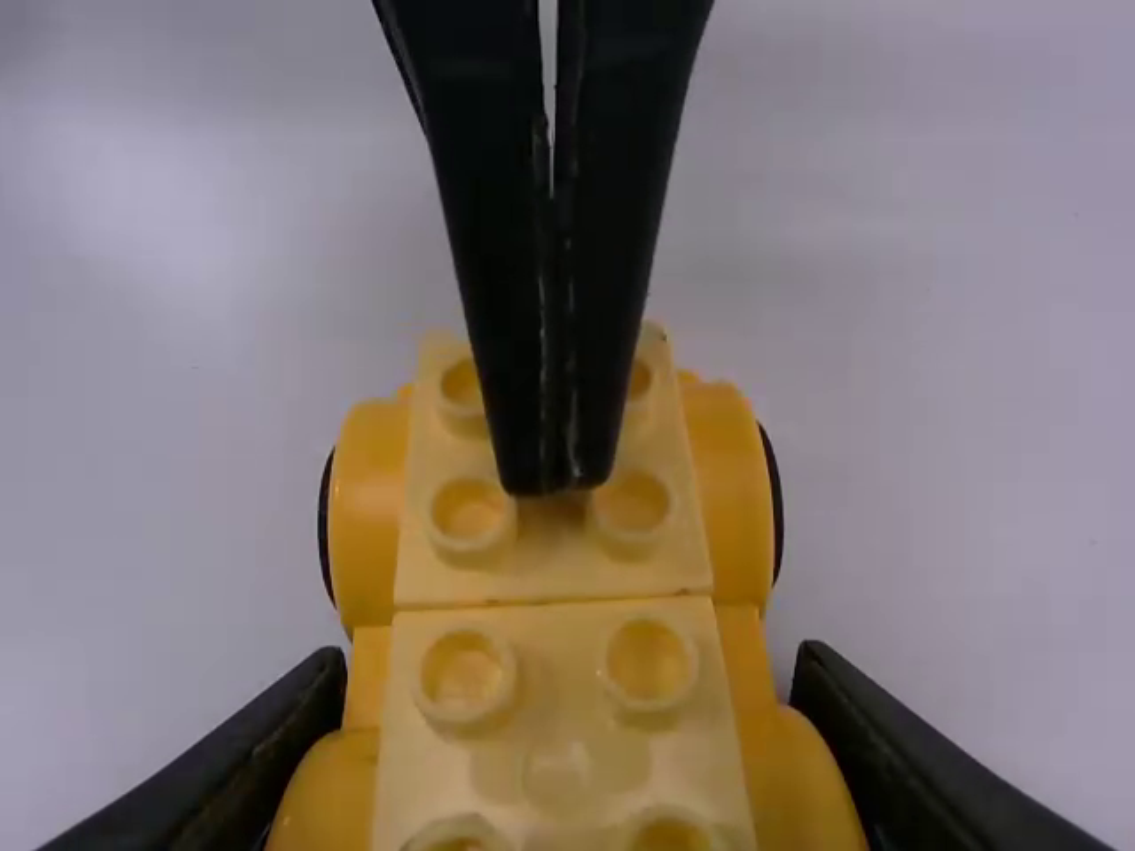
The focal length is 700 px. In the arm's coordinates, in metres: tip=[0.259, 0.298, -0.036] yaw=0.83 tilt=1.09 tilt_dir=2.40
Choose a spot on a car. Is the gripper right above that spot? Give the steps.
Car: pixel (552, 727)
Where the gripper would land: (574, 688)
Error right in the picture: about -0.002 m
Error up in the picture: about -0.014 m
Picture right, in the arm's axes = (cos(yaw), sin(yaw)) = (cos(0.83), sin(0.83)) = (0.675, 0.738)
Picture up, in the arm's axes = (-sin(yaw), cos(yaw)) = (-0.738, 0.675)
Move = error right * picture right + error up * picture up = -0.002 * (0.675, 0.738) + (-0.014) * (-0.738, 0.675) = (0.009, -0.011) m
Target = tip + move = (0.259, 0.298) + (0.009, -0.011) = (0.268, 0.287) m
Length of the move = sqrt(0.009^2 + (-0.011)^2) = 0.014 m
Lined up (within 0.02 m)? 0.014 < 0.02, so yes
